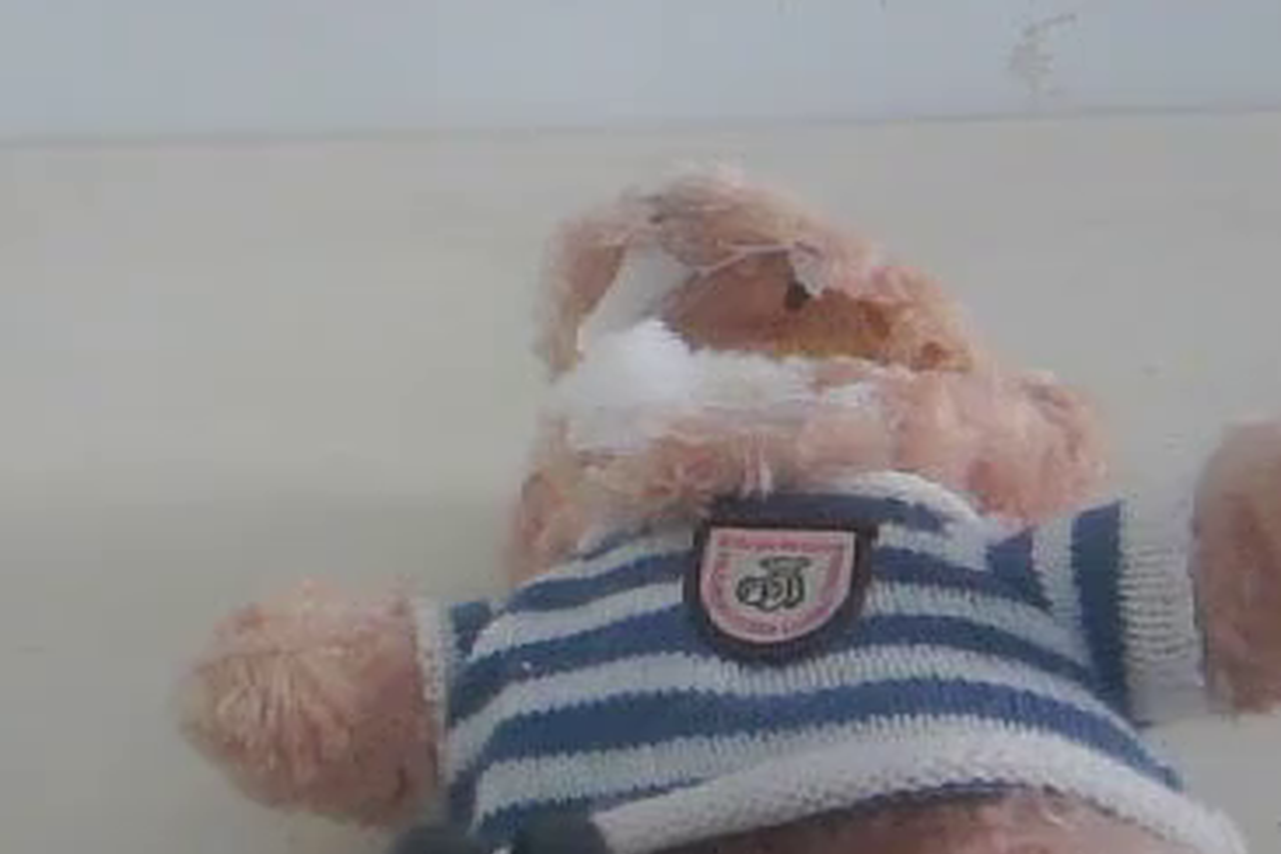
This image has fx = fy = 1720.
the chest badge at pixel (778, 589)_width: 3 cm.
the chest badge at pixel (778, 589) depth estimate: 29 cm.
